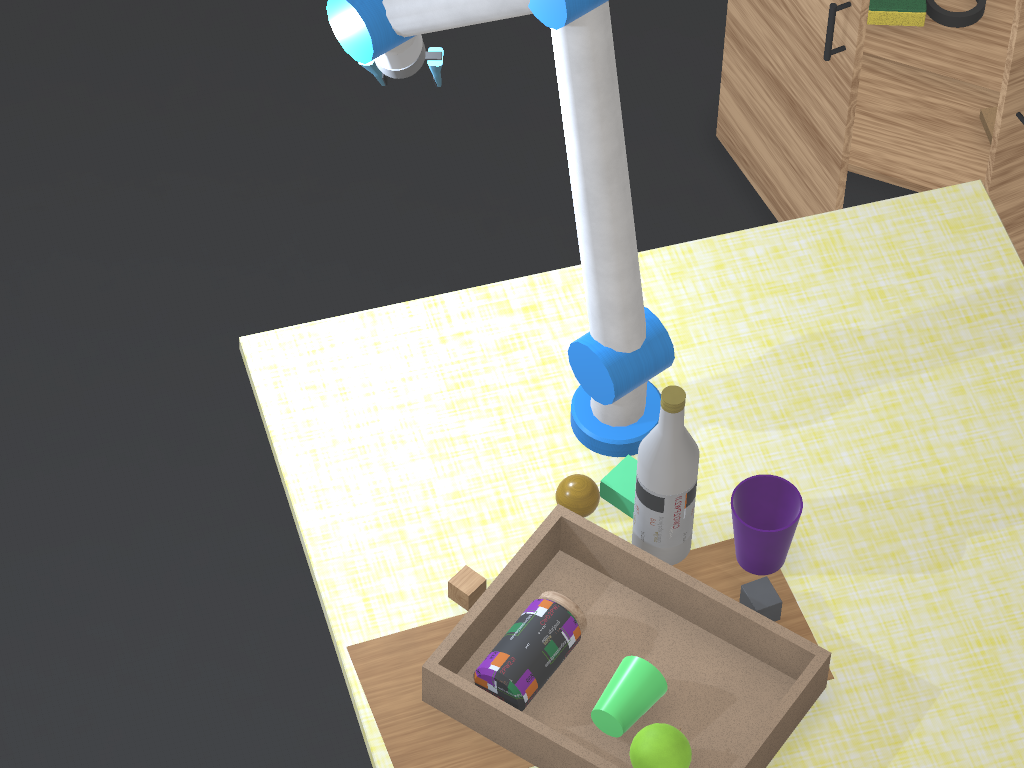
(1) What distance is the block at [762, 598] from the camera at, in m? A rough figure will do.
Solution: 4.6 m.
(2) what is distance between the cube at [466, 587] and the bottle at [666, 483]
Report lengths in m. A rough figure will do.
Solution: 0.3 m.
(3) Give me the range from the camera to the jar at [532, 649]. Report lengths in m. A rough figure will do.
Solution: 4.5 m.
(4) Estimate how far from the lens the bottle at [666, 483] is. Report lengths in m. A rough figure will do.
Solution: 4.5 m.
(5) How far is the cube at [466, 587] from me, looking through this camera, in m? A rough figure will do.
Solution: 4.6 m.
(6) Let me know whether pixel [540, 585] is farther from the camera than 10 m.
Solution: No.
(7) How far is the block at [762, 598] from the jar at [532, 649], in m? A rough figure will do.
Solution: 0.3 m.
